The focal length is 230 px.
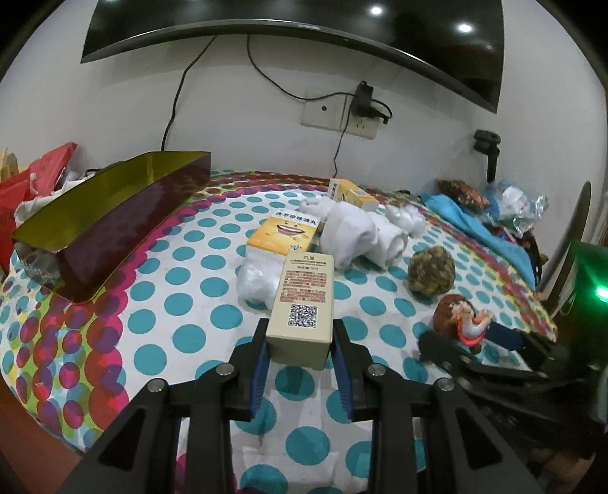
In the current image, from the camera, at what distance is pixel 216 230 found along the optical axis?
0.262 meters

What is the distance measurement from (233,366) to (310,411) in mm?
69

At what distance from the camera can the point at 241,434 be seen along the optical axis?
9.9 centimetres

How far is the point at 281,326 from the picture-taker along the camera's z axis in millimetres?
101

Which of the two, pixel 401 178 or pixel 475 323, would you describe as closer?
pixel 475 323

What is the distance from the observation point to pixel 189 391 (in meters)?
0.067

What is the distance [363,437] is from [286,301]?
0.095 metres

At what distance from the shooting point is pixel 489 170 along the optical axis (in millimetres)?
475

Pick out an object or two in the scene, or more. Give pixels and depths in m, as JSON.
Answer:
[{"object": "doll", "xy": [462, 319], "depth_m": 0.142}, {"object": "dotted tablecloth", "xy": [160, 274], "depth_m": 0.187}, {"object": "white plastic bag", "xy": [258, 279], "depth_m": 0.163}, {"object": "QR code", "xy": [303, 317], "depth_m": 0.104}]

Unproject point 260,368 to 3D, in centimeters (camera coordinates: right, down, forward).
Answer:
(-1.6, 4.2, 8.6)

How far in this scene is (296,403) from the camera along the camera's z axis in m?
0.121

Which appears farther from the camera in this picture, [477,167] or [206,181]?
[477,167]

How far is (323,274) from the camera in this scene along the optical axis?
0.414 feet

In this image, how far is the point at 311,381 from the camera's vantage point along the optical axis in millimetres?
134

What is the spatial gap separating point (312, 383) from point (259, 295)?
7.1 centimetres

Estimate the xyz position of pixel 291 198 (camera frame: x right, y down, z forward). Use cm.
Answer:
(-1.4, -10.4, 37.3)

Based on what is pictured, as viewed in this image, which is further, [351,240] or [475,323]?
[351,240]

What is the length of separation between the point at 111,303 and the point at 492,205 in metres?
0.752
